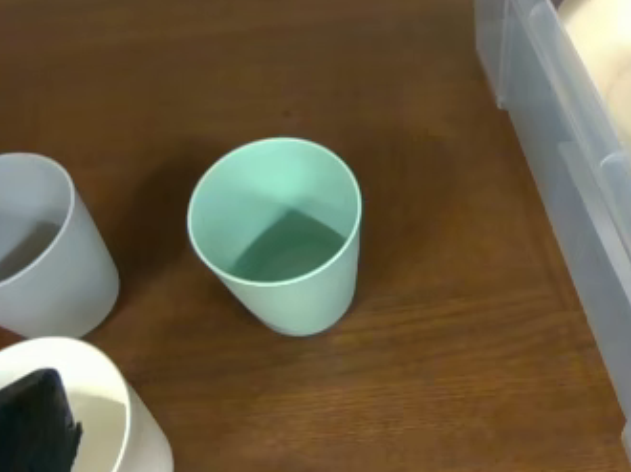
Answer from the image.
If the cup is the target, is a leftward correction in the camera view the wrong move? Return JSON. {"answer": "no"}
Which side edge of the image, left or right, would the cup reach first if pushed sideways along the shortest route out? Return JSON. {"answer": "left"}
